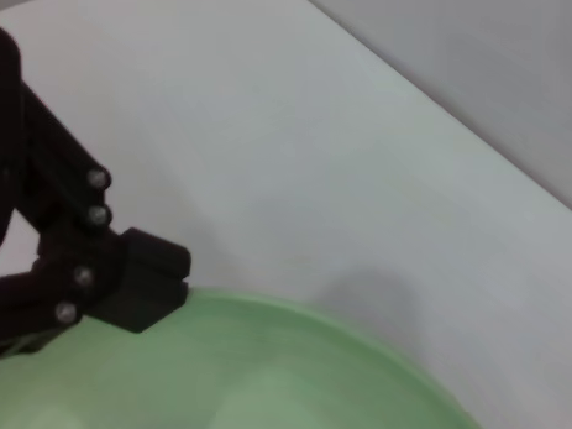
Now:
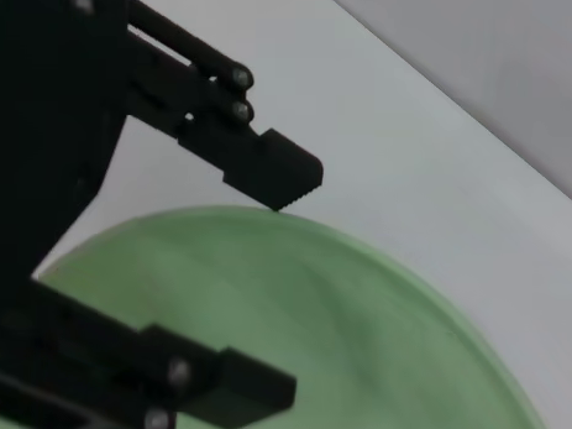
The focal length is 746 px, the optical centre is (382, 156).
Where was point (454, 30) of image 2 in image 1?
[403, 10]
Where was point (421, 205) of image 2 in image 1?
[380, 188]
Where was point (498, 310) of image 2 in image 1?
[457, 287]
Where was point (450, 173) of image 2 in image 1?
[407, 153]
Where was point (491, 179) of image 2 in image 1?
[447, 157]
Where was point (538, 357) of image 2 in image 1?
[496, 330]
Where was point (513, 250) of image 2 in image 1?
[470, 226]
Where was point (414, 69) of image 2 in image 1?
[368, 50]
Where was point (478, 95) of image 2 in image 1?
[432, 73]
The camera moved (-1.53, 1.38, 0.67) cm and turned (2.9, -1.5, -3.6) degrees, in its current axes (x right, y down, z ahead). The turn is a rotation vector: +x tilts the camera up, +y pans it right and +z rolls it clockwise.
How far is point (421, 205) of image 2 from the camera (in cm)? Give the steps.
Match in image 1: (380, 188)
Lens distortion: small
With the camera's turn undone = (380, 188) rotated by (-2.9, 1.5, 3.6) degrees = (396, 226)
Disparity in x = 396 − 421 = -25 px
Pixels from centre = 396 − 382 = 14 px
Depth = (focal length × move right − pixels from centre × move ahead) / disparity = (746 × (-1.53) − 14 × 0.67) / (-25) = (-1141.38 − 9.38) / (-25) = -1150.76 / (-25) = 46.0 cm
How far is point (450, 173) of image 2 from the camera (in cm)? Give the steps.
Match in image 1: (407, 153)
Lens distortion: small
With the camera's turn undone = (407, 153) rotated by (-2.9, 1.5, 3.6) degrees = (426, 193)
Disparity in x = 426 − 450 = -24 px
Pixels from centre = 426 − 382 = 44 px
Depth = (focal length × move right − pixels from centre × move ahead) / disparity = (746 × (-1.53) − 44 × 0.67) / (-24) = (-1141.38 − 29.48) / (-24) = -1170.86 / (-24) = 48.8 cm
